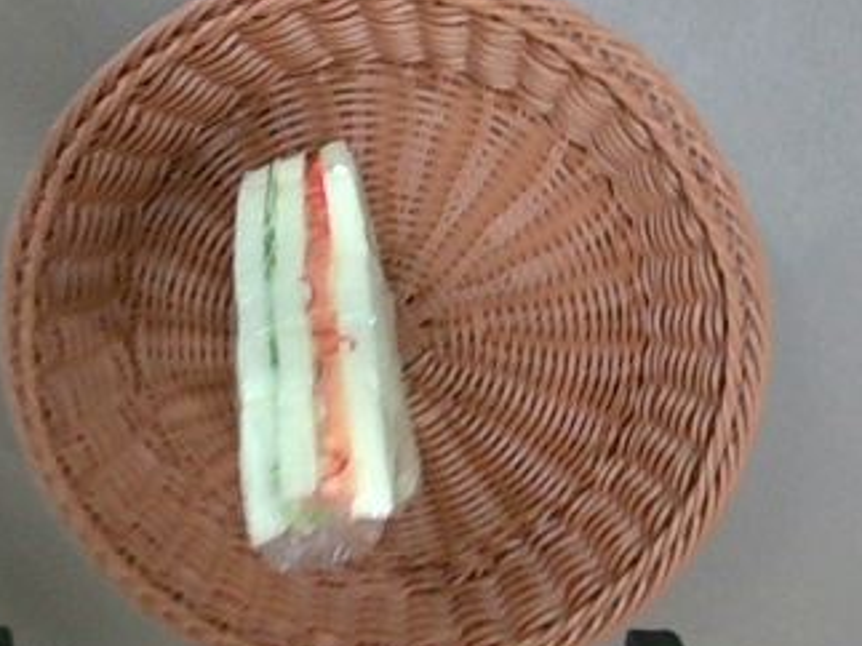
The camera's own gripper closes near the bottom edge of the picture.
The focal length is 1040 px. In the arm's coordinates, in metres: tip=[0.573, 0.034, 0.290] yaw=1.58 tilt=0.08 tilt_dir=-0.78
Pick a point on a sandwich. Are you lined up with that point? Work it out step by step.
Sandwich: at (321, 353)
Where the gripper would land: (409, 295)
Gap right in the picture: about -0.026 m
Gap up in the picture: about -0.005 m
Picture right, in the arm's axes = (cos(yaw), sin(yaw)) = (cos(1.58), sin(1.58)) = (-0.009, 1.000)
Picture up, in the arm's axes = (-sin(yaw), cos(yaw)) = (-1.000, -0.009)
Move = gap right * picture right + gap up * picture up = -0.026 * (-0.009, 1.000) + (-0.005) * (-1.000, -0.009) = (0.005, -0.026) m
Goal = tip + move = (0.573, 0.034) + (0.005, -0.026) = (0.578, 0.008) m
Distance to move = sqrt(0.005^2 + (-0.026)^2) = 0.026 m
Lined up (within 0.02 m)? 0.026 >= 0.02, so no
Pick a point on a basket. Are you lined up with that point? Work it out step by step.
Basket: at (612, 273)
Where the gripper would land: (409, 295)
Gap right in the picture: about 0.083 m
Gap up in the picture: about 0.007 m
Picture right, in the arm's axes = (cos(yaw), sin(yaw)) = (cos(1.58), sin(1.58)) = (-0.009, 1.000)
Picture up, in the arm's axes = (-sin(yaw), cos(yaw)) = (-1.000, -0.009)
Move = gap right * picture right + gap up * picture up = 0.083 * (-0.009, 1.000) + 0.007 * (-1.000, -0.009) = (-0.008, 0.083) m
Goal = tip + move = (0.573, 0.034) + (-0.008, 0.083) = (0.565, 0.117) m
Distance to move = sqrt((-0.008)^2 + 0.083^2) = 0.083 m
Lined up (within 0.02 m)? 0.083 >= 0.02, so no
